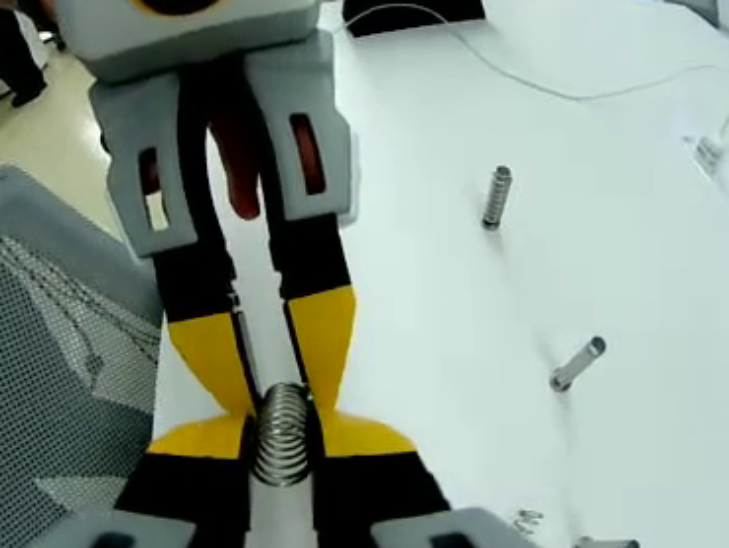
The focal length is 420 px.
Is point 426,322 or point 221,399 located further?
point 426,322

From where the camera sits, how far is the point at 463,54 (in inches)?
19.13

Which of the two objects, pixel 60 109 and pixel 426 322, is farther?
pixel 60 109

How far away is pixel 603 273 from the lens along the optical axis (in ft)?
0.975

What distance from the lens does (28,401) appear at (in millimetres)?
195

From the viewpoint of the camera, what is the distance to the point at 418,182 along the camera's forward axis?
0.359 m

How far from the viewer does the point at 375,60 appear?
1.597 ft

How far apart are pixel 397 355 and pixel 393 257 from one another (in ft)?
0.262

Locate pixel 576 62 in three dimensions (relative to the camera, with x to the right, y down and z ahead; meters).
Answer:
(0.315, -0.277, 0.475)

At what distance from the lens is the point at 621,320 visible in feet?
0.899

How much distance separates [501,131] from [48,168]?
214.0 cm

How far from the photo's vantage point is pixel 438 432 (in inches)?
9.54

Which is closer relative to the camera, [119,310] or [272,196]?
[272,196]

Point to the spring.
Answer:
[280, 436]

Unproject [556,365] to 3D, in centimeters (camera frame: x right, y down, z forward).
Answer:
(13.4, 6.6, 26.1)

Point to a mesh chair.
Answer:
[22,361]

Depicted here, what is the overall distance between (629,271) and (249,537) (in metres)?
0.335

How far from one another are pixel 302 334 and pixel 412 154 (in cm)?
29.5

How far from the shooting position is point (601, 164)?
1.189ft
